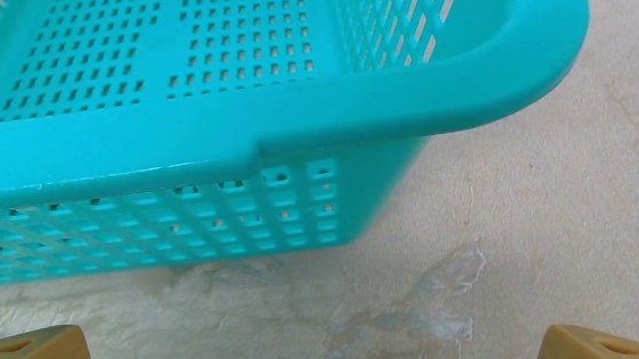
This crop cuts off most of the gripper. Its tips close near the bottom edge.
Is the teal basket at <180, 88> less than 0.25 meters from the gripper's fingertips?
Yes.
